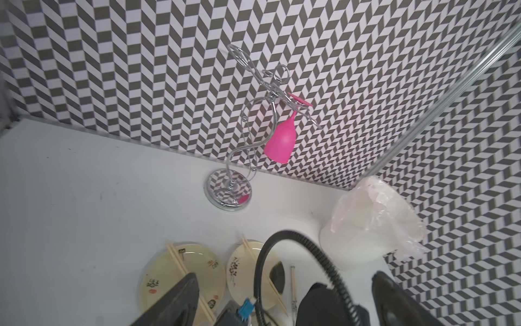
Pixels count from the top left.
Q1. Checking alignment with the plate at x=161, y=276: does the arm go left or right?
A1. The plate at x=161, y=276? left.

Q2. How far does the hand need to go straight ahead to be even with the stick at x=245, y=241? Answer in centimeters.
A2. 30.1 cm.

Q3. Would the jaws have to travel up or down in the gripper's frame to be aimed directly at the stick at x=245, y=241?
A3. Shift down.

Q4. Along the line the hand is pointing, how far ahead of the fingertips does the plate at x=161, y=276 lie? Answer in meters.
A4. 0.178 m more.

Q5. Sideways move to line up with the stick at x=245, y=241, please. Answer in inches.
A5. It comes to 3.3 in left.

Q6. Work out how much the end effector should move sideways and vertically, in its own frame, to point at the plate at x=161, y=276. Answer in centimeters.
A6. You'd move 23.2 cm left and 24.7 cm down.

